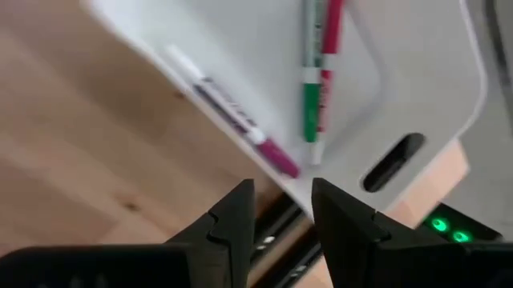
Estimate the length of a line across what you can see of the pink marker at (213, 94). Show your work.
Actual size ≈ 13.4 cm
Opposite edges: (168, 50), (297, 175)
Apparent size = sqrt((297 - 168)^2 + (175 - 50)^2) = 180 px
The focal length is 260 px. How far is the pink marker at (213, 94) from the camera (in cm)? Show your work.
Distance from the camera = focal length * actual size / apparent size = 260 * 13.4 / 180 = 19.4 cm
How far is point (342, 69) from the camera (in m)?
0.21
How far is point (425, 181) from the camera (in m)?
0.30
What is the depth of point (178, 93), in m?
0.18
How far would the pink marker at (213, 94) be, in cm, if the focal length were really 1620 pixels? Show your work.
Distance from the camera = focal length * actual size / apparent size = 1620 * 13.4 / 180 = 120.6 cm
